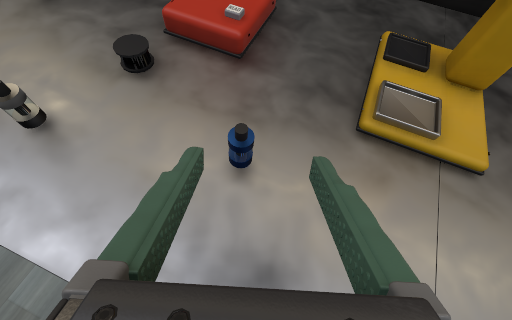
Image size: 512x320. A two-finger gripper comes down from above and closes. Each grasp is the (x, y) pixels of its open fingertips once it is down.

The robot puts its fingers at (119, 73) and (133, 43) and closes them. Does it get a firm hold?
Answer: Yes

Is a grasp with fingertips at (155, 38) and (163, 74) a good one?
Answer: No

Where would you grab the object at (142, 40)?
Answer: [[110, 64], [161, 52]]

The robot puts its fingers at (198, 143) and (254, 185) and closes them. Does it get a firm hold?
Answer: No

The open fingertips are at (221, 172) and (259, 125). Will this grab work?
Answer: Yes

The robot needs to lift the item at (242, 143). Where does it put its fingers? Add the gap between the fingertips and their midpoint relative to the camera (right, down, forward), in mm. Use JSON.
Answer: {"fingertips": [[216, 147], [264, 148]], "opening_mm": 47, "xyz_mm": [-15, -12, 242]}

